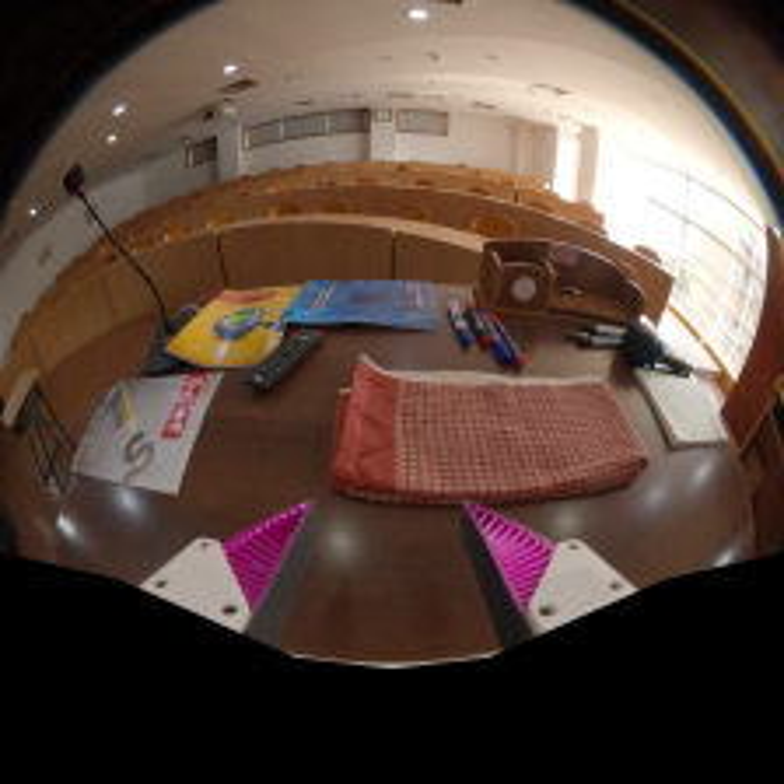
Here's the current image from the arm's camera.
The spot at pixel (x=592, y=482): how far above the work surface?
Its height is 16 mm.
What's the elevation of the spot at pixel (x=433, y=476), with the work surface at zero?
It's 15 mm up.
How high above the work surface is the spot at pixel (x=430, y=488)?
It's 16 mm up.
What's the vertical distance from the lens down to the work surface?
The camera is at 270 mm.
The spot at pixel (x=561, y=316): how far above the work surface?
It's 16 mm up.
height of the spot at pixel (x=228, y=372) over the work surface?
Its height is 0 mm.
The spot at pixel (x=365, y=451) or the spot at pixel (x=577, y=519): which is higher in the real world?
The spot at pixel (x=365, y=451) is higher.
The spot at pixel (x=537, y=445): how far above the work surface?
It's 16 mm up.
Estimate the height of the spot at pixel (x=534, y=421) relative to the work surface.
Its height is 15 mm.
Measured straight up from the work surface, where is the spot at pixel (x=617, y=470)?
It's 26 mm up.
